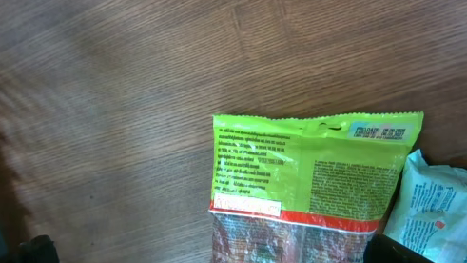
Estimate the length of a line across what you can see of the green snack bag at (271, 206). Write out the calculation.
Physical size: about 12.3 cm
Edge pixels: (211, 202), (382, 215)
Size in the image = sqrt((382 - 211)^2 + (215 - 202)^2) = 171 px
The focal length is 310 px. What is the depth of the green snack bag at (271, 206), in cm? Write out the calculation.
Distance = focal length * physical size / size in the image = 310 * 12.3 / 171 = 22.3 cm
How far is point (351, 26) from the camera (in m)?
0.23
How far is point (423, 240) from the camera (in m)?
0.21
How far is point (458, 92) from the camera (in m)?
0.23
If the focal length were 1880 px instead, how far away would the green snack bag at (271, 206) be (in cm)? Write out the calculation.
Distance = focal length * physical size / size in the image = 1880 * 12.3 / 171 = 135.2 cm
